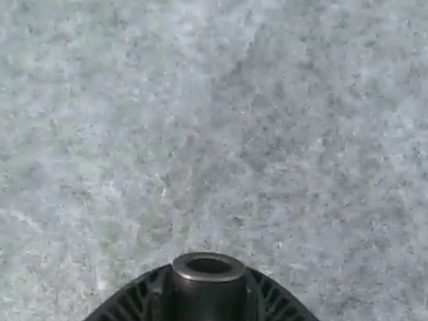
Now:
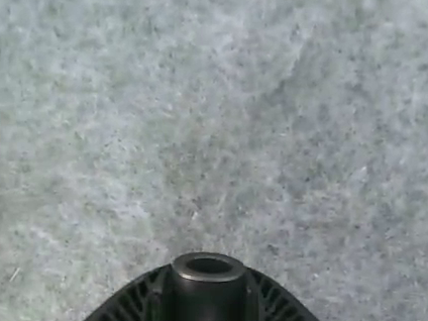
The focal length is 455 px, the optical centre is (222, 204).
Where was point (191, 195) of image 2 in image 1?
[160, 173]
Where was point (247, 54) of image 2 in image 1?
[206, 39]
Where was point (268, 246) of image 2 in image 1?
[234, 218]
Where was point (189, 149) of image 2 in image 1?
[156, 131]
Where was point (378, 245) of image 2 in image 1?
[336, 212]
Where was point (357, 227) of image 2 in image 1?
[316, 196]
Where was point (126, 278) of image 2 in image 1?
[102, 255]
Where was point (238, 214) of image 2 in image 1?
[204, 189]
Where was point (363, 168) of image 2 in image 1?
[319, 140]
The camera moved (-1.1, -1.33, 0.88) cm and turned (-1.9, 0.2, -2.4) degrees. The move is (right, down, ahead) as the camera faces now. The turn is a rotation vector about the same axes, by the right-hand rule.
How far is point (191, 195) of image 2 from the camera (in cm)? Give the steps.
Same point in image 1: (160, 173)
Lens distortion: small
Corrected for the turn = (160, 173) rotated by (1.9, -0.2, 2.4) degrees = (160, 155)
Parallax in y = 155 - 195 = -40 px
Pixels from centre = 155 - 204 = -49 px
Depth = (focal length · move down - pixels from centre · move ahead) / parallax = (455 · (-1.33) - (-49) · 0.88) / (-40) = (-605.15 - (-43.12)) / (-40) = -562.03 / (-40) = 14.1 cm
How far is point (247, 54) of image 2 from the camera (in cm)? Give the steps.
Same point in image 1: (206, 39)
Lens distortion: small
Corrected for the turn = (206, 39) rotated by (1.9, -0.2, 2.4) degrees = (212, 21)
Parallax in x = 212 - 247 = -35 px
Pixels from centre = 212 - 222 = -10 px
Depth = (focal length · move right - pixels from centre · move ahead) / parallax = (455 · (-1.1) - (-10) · 0.88) / (-35) = (-500.5 - (-8.8)) / (-35) = -491.7 / (-35) = 14.0 cm
